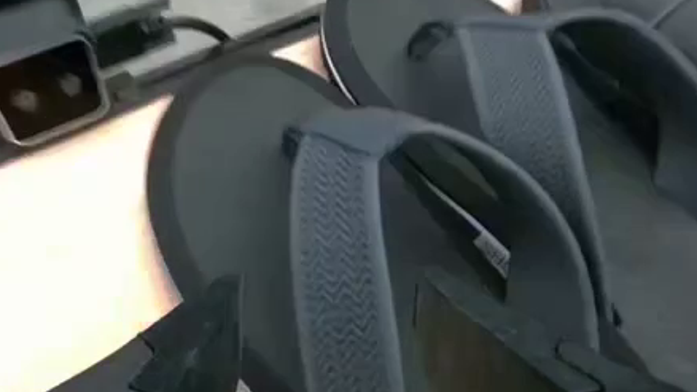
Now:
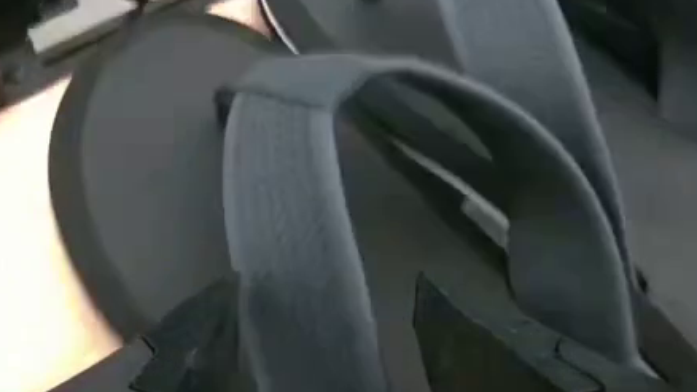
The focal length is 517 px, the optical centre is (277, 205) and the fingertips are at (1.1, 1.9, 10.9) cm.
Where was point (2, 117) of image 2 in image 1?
[108, 127]
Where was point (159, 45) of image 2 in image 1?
[240, 82]
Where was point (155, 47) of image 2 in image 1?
[236, 83]
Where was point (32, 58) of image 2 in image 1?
[130, 81]
